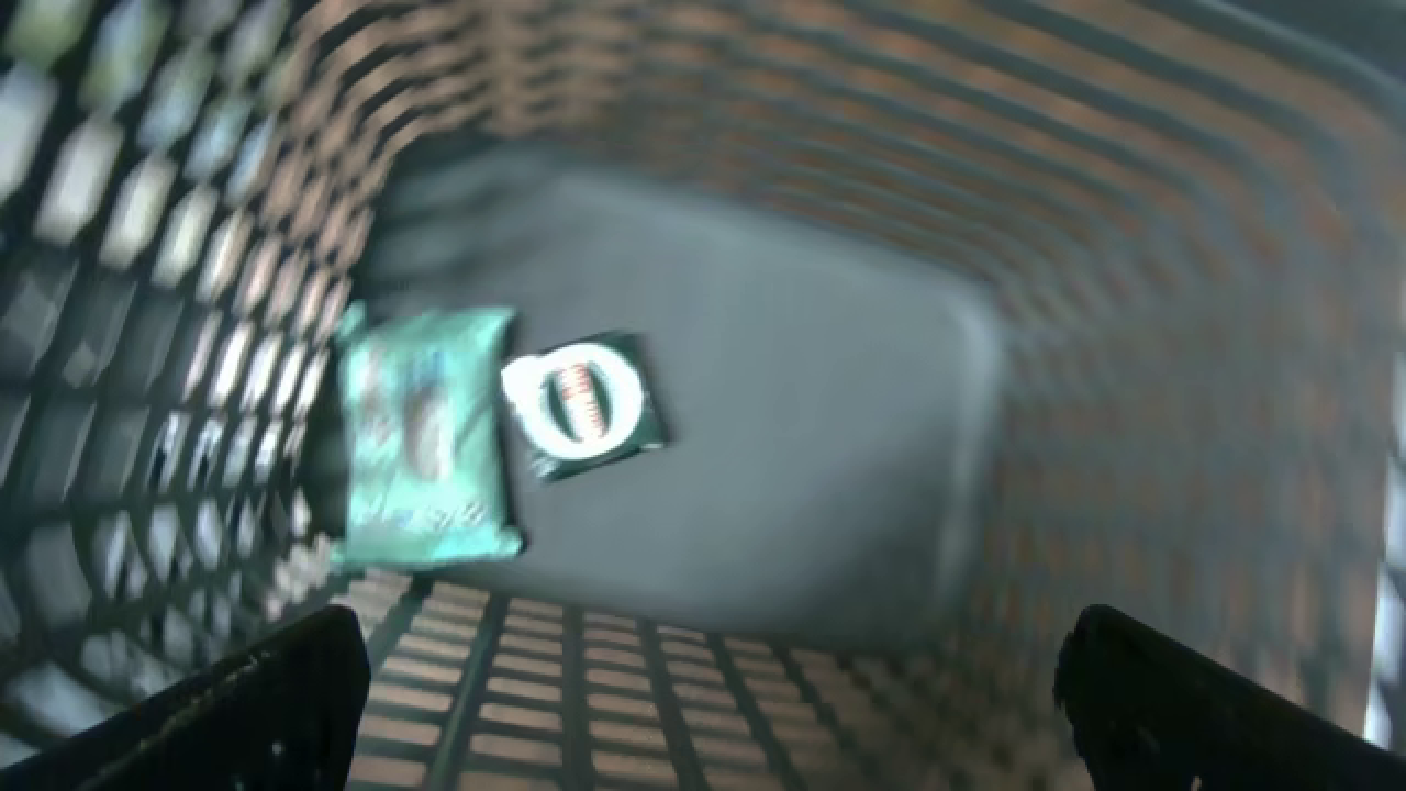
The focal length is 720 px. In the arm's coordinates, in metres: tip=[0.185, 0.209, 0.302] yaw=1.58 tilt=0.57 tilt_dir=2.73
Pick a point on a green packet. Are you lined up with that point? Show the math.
Green packet: at (418, 372)
Where the gripper would land: (568, 493)
Offset right in the image ≈ -0.072 m
Offset up in the image ≈ 0.060 m
Image right, in the arm's axes = (cos(yaw), sin(yaw)) = (cos(1.58), sin(1.58)) = (-0.009, 1.000)
Image up, in the arm's axes = (-sin(yaw), cos(yaw)) = (-1.000, -0.009)
Move = offset right · image right + offset up · image up = -0.072 · (-0.009, 1.000) + 0.060 · (-1.000, -0.009) = (-0.059, -0.073) m
Target = tip + move = (0.185, 0.209) + (-0.059, -0.073) = (0.126, 0.136) m
Distance to move = √((-0.059)² + (-0.073)²) = 0.094 m
Lined up (within 0.02 m)? 0.094 ≥ 0.02, so no
